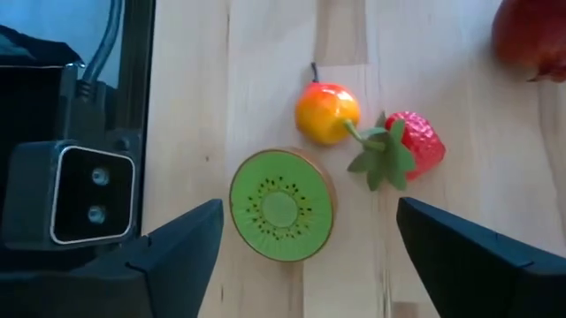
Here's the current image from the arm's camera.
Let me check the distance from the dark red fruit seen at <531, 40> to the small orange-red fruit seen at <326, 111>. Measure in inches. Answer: Close to 4 inches.
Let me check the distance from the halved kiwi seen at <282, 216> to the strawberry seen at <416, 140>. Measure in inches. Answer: Close to 3 inches.
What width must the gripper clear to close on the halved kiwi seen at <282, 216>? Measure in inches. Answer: It's about 2 inches across.
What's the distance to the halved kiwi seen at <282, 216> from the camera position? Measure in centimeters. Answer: Depth: 12 centimeters.
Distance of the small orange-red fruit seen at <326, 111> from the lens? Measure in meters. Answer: 0.14 meters or so.
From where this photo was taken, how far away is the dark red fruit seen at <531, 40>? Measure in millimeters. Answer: That's 124 millimeters.
